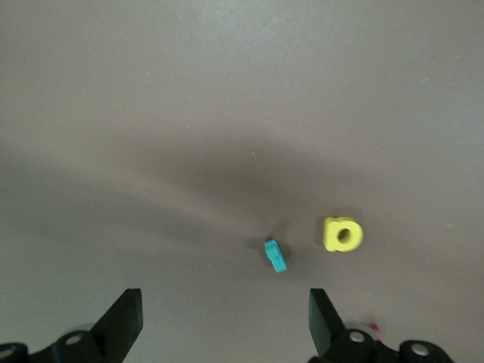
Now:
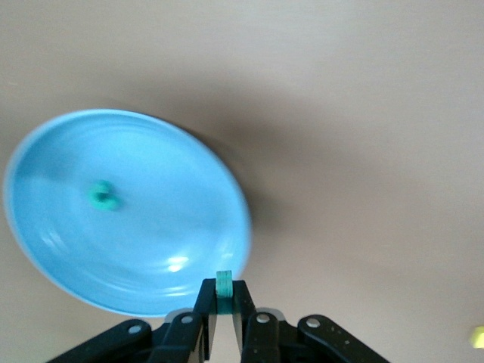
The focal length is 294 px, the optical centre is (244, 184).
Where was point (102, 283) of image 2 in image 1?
out of view
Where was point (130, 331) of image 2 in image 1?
on the gripper
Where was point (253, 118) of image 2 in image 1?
out of view
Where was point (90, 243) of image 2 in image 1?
out of view
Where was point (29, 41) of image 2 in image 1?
out of view
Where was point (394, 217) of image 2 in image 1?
[142, 22]
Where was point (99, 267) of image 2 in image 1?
out of view
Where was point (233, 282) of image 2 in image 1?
on the gripper
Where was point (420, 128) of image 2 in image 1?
out of view
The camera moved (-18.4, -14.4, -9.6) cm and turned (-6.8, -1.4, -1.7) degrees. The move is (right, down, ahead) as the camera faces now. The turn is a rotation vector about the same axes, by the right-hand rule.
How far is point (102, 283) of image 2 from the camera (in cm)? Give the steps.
Same point in image 1: out of view, so can't triangulate
Depth by eye ≈ 28.2 cm
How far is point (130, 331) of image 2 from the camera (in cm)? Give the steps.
Same point in image 1: it moves with the camera, so can't triangulate
Depth by eye ≈ 10.7 cm
